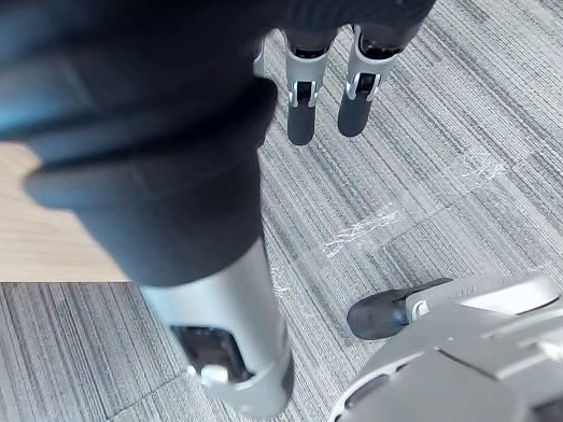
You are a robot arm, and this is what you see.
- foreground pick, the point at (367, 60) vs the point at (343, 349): the point at (367, 60)
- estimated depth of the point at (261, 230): 60 mm
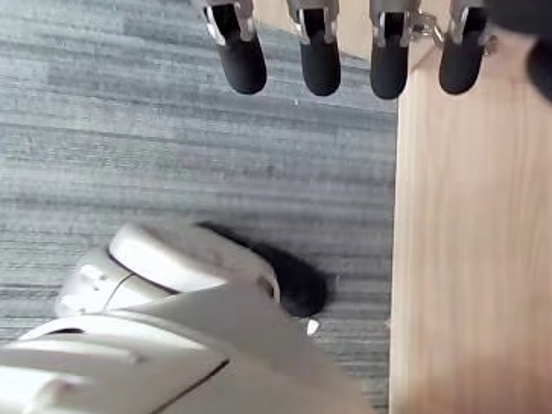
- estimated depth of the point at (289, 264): 612 mm
